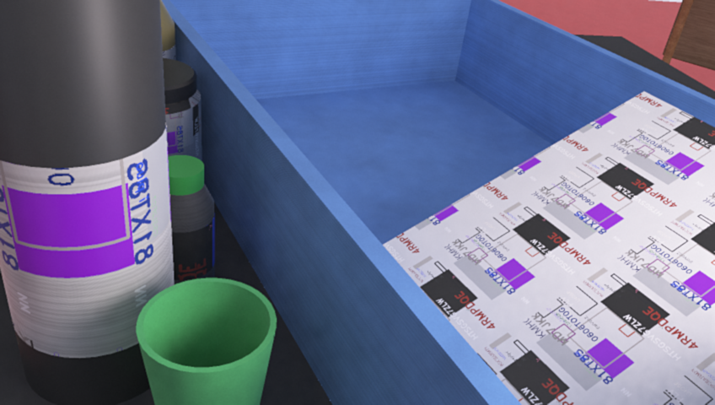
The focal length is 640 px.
For this image, is the camera closer to the spot at (346, 101) or not, when compared with the spot at (279, 174)? No
please estimate depth for the spot at (577, 349) Looks like 14.5 in.
Does the camera see the spot at (303, 322) at a greater distance than the spot at (429, 53)? No
